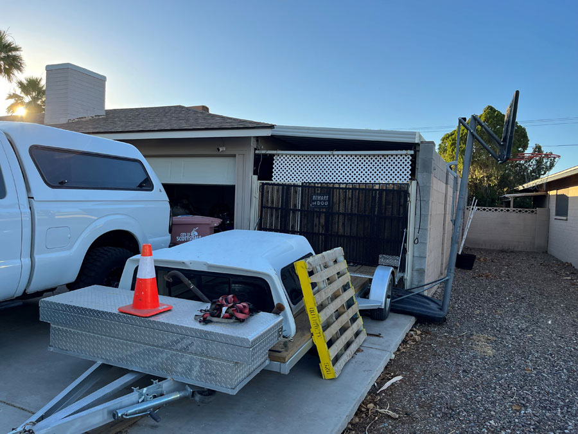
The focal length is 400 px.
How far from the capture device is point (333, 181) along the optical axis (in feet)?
25.5

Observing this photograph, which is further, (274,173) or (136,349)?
(274,173)

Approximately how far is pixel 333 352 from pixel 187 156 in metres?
6.26

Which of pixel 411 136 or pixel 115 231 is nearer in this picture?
pixel 115 231

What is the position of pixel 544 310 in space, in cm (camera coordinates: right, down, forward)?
(471, 173, 736)

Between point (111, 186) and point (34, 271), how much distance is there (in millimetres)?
1455

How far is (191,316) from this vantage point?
2.92 meters

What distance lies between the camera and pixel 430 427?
3330 mm

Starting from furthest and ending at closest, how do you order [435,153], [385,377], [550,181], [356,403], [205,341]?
[550,181] → [435,153] → [385,377] → [356,403] → [205,341]

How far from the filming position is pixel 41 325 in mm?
4949

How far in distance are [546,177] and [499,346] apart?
531 inches

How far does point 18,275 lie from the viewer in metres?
3.71

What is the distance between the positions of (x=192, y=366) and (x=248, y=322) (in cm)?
47

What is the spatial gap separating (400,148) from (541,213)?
12.2 metres

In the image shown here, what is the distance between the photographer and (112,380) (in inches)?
145

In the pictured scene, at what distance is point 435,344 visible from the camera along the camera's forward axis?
5371mm

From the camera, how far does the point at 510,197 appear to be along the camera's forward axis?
65.0 feet

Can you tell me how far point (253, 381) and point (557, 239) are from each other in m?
15.2

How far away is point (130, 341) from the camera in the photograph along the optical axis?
114 inches

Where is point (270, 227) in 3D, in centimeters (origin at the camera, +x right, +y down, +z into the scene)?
(-38, 22, 802)

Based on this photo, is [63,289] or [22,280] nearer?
[22,280]

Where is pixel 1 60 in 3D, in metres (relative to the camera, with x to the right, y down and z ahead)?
(-13.26, -7.23, 18.39)

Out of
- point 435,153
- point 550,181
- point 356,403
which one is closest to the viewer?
point 356,403
